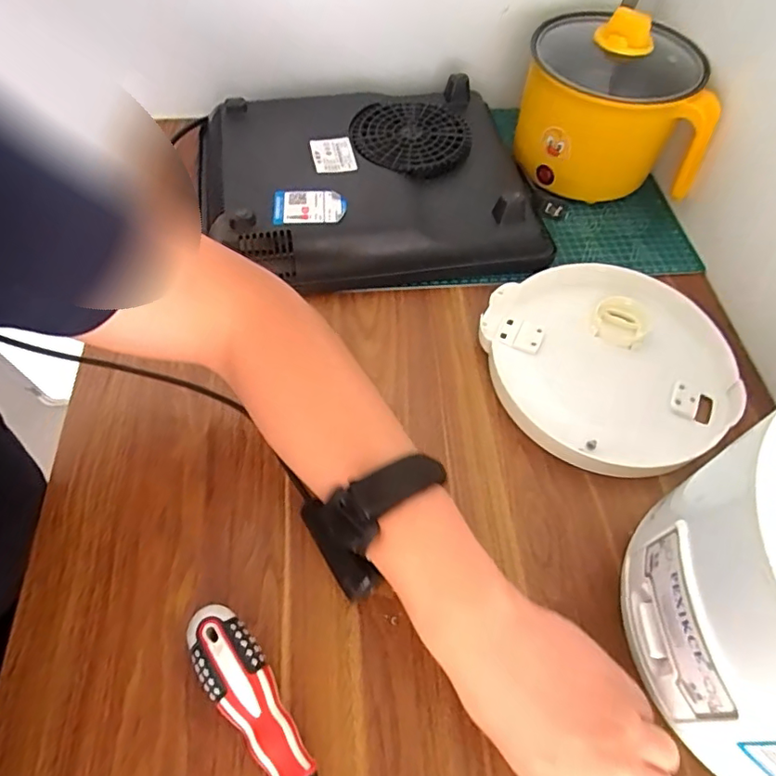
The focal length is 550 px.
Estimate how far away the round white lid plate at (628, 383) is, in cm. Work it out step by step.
Edge pixels: (489, 369), (740, 371)
Physical size ≈ 21.8 cm
Size in pixels = √((740 - 489)² + (371 - 369)²) = 251 px
Distance from the camera = focal length · physical size / size in pixels = 550 · 21.8 / 251 = 47.8 cm
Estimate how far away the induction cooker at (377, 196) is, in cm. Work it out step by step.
Edge pixels: (200, 210), (523, 178)
Physical size ≈ 33.3 cm
Size in pixels = √((523 - 200)² + (210 - 178)²) = 325 px
Distance from the camera = focal length · physical size / size in pixels = 550 · 33.3 / 325 = 56.4 cm
